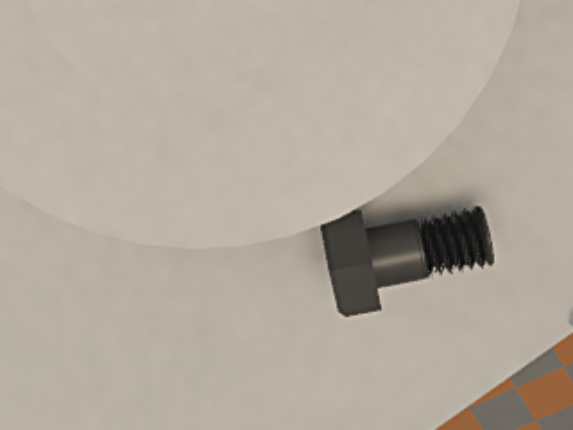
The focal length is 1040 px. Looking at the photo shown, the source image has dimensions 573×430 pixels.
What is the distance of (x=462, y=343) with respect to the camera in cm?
37.0

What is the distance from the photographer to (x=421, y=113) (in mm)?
306

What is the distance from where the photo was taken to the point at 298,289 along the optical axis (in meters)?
0.355

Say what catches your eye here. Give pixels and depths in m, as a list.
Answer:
- bolt (400, 253): 0.321 m

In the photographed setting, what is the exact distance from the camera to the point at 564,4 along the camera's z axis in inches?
12.13

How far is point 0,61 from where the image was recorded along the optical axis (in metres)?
0.297
